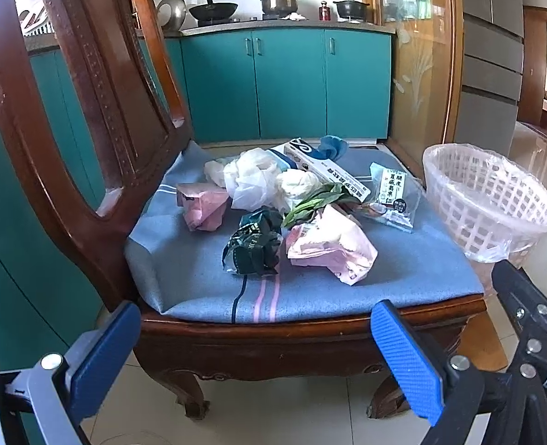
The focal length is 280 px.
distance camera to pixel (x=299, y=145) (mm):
402
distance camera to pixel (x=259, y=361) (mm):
283
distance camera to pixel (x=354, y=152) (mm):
537
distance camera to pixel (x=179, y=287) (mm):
283
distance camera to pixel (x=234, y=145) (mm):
1754
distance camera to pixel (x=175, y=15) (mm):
1378
